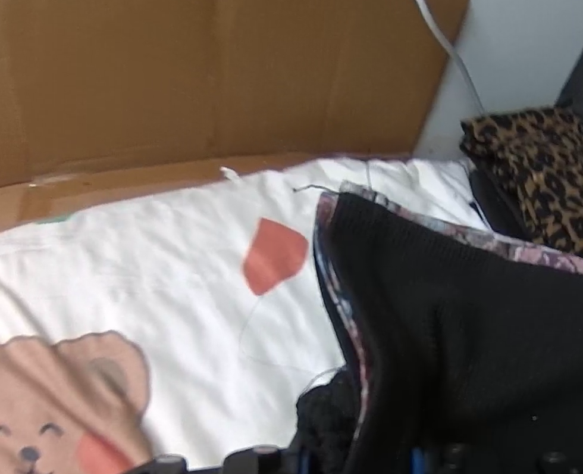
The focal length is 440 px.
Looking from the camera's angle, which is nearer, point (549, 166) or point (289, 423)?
point (289, 423)

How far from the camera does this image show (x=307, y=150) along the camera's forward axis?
48.3 cm

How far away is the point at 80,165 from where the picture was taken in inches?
17.17

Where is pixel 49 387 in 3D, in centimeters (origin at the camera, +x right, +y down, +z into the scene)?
(-16.8, 9.1, 25.2)

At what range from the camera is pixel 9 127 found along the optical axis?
0.388 meters

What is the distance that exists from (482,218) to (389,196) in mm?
94

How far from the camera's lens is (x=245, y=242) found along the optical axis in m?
0.365

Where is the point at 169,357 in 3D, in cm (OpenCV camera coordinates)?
(-8.5, 7.8, 28.3)

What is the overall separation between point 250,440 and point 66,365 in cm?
13.9

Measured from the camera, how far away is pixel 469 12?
0.385m

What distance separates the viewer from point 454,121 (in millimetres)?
475

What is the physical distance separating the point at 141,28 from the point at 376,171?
262 millimetres

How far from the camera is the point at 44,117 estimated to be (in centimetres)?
39.2

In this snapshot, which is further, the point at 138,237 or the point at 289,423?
the point at 138,237

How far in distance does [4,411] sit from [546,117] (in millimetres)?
601

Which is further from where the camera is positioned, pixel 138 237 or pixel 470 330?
pixel 138 237

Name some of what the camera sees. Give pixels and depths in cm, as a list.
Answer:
- folded leopard-print cloth [571, 186]: 34.2 cm
- flattened cardboard sheet [154, 66]: 38.4 cm
- white bedsheet [137, 263]: 34.0 cm

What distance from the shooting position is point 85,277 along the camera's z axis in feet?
1.060
